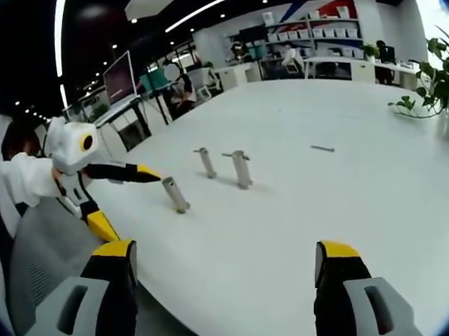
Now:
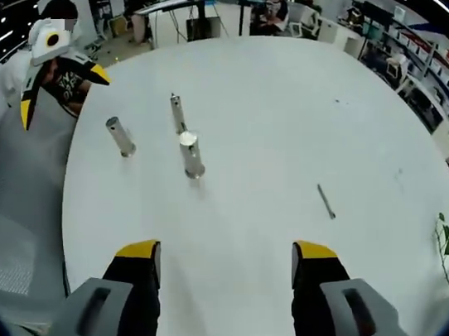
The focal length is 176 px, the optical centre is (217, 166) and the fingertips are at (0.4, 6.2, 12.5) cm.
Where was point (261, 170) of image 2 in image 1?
[278, 161]
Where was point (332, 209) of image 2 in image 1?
[330, 148]
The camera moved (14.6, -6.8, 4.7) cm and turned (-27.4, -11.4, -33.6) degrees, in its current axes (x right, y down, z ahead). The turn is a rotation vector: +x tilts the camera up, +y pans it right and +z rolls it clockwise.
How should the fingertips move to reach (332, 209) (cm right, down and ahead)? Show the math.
In image 1: (330, 148)
Lens distortion: too large to triangulate
Depth by eye ≈ 19.2 cm
Right of the camera ≈ 15.2 cm
Down from the camera ≈ 5.7 cm
Offset = (right, down, depth) − fingertips = (15.2, 5.7, 19.2) − (0.4, 6.2, 12.5) = (14.8, -0.5, 6.7) cm
Is that point where the fingertips would close? no
